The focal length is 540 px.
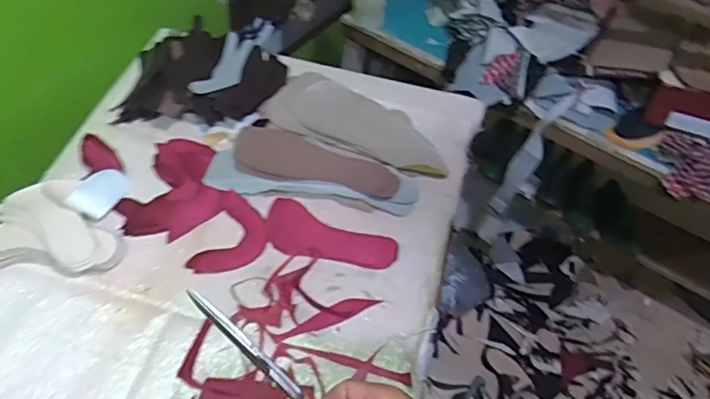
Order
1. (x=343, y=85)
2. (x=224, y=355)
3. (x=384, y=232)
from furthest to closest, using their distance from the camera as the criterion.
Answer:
(x=343, y=85) → (x=384, y=232) → (x=224, y=355)

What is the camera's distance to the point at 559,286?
5.395 feet

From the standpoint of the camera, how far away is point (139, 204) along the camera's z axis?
0.78 m

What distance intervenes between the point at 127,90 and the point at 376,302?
0.57 metres

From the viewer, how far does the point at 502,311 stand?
62.28 inches

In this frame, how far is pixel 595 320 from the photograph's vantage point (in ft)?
5.20

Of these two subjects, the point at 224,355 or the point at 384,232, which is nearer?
the point at 224,355

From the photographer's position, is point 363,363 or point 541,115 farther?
point 541,115

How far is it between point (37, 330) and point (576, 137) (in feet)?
3.29

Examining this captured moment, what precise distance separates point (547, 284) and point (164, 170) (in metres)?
1.21

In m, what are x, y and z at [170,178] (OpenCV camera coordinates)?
(-0.282, -0.032, 0.808)

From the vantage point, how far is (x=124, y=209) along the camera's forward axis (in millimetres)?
775

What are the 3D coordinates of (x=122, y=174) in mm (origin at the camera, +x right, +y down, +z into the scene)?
(-355, -38, 803)

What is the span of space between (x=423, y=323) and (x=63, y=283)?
47.3 cm

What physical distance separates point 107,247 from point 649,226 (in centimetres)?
132.7

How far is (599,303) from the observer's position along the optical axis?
1.62m

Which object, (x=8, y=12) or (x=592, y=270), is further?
(x=592, y=270)

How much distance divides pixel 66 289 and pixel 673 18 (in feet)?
3.66

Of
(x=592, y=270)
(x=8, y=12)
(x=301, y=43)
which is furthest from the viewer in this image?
(x=301, y=43)

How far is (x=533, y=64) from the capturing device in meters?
1.12

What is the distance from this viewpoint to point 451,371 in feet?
4.81

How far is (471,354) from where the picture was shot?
4.907ft

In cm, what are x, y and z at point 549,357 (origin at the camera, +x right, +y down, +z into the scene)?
(51.1, 41.6, 150.6)
